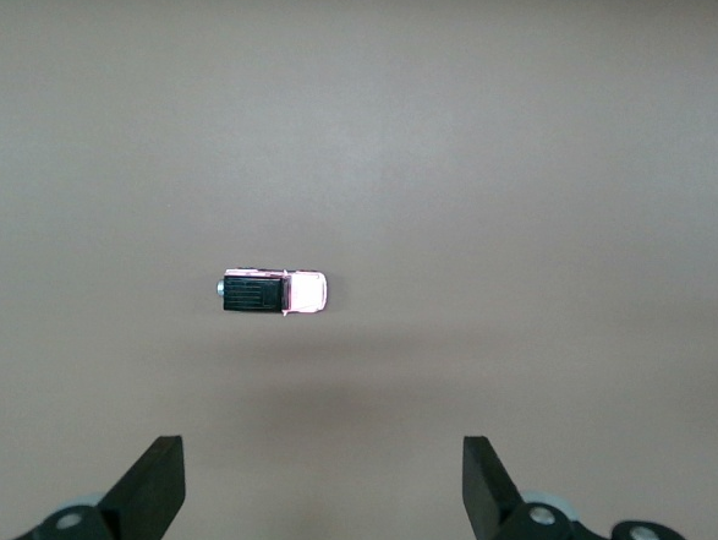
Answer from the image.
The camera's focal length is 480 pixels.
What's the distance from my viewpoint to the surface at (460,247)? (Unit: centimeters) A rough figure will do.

61 cm.

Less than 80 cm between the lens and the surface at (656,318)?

Yes.

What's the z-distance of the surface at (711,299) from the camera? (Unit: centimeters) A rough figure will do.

63 cm.

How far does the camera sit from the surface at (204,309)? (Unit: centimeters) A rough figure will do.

61 cm.

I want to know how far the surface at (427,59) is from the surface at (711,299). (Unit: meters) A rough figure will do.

0.49 m.

